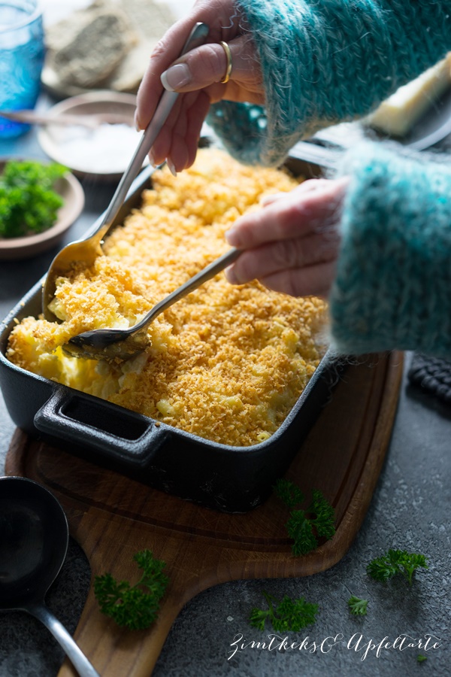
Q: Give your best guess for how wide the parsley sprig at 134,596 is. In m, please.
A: Around 0.041m
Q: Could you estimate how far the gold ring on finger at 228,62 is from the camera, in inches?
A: Around 22.2in
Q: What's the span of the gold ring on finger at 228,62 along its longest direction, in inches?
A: Around 0.9in
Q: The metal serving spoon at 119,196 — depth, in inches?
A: Around 22.9in
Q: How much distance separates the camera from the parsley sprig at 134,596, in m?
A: Around 0.515m
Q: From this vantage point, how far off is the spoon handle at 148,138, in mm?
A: Around 577mm
